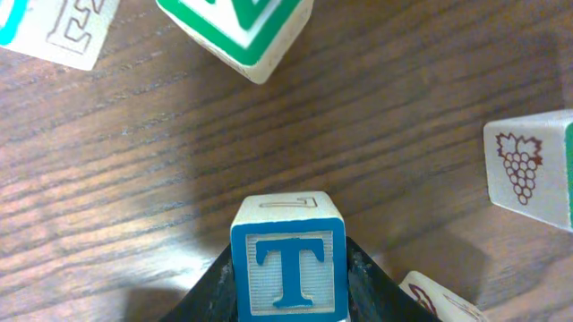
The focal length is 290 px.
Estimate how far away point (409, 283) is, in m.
0.103
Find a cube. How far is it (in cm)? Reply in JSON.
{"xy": [528, 141], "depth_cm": 8.3}
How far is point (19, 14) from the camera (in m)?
0.069
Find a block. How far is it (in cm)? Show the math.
Location: (287, 227)
Edges: (232, 261), (346, 255)
Size in pixels = sqrt((346 - 232)^2 + (261 - 255)^2) = 114 px
True size: about 3.1 cm
Distance = focal length * true size / size in pixels = 290 * 3.1 / 114 = 7.9 cm
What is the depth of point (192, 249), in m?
0.107
